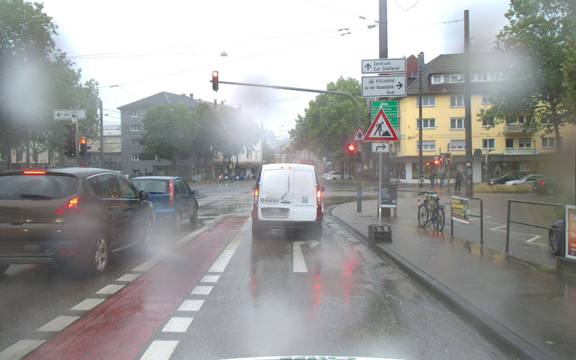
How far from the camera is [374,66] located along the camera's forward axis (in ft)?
62.3

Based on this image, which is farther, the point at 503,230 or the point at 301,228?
the point at 503,230

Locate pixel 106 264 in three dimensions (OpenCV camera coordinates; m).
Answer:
(-2.91, 1.30, 7.58)

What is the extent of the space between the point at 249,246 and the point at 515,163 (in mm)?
58599

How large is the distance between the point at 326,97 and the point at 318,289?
9.73m

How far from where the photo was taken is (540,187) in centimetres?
3688

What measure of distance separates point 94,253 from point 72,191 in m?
0.89

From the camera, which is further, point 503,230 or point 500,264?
point 503,230

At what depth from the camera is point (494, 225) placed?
60.0ft

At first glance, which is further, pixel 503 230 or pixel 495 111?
pixel 495 111

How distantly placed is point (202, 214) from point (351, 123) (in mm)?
8503

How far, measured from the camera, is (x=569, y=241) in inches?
310

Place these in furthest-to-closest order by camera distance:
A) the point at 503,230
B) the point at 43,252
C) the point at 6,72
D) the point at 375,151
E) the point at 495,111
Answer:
the point at 6,72 > the point at 495,111 > the point at 503,230 > the point at 375,151 > the point at 43,252

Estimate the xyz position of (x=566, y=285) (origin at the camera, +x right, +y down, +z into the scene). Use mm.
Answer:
(3731, 1406, 6602)

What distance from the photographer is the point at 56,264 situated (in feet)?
21.9

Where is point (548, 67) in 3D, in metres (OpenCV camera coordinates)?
(19.32, -7.87, 36.55)

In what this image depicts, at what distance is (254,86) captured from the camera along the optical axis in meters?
22.4

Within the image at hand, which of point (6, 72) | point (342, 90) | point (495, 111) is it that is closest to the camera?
point (342, 90)

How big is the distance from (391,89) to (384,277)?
12525 millimetres

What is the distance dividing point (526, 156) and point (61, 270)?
208 ft

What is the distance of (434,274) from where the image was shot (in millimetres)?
7221

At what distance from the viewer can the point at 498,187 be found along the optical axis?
41.1 m

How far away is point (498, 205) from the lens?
27.0 metres
